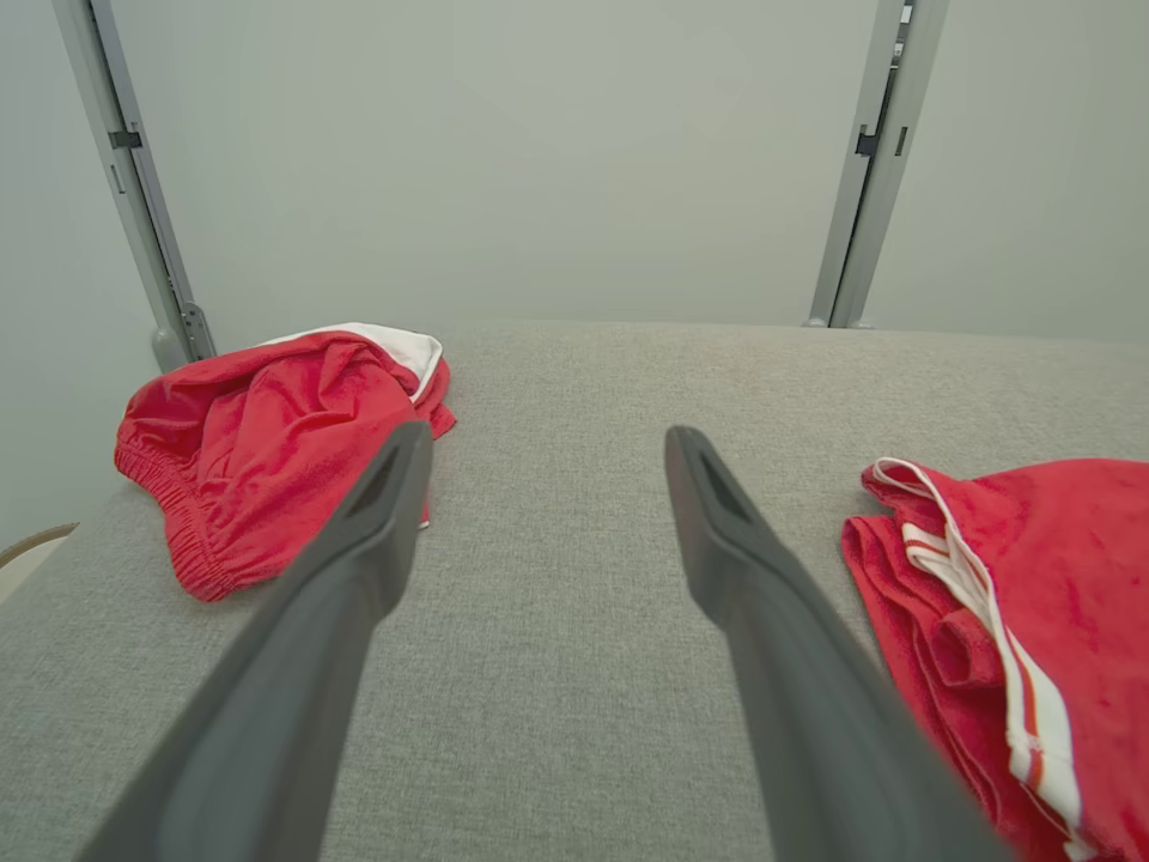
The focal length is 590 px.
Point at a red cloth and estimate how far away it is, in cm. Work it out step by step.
Position in the image: (219, 459)
Edge pixels: (162, 507), (438, 355)
Span in pixels = √((438 − 162)² + (507 − 355)²) = 315 px
Physical span ≈ 17.6 cm
Depth = focal length × physical span ÷ span in pixels = 590 × 17.6 ÷ 315 = 33.0 cm
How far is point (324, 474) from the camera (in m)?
0.279
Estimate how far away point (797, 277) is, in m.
0.835
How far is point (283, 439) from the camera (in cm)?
28.0
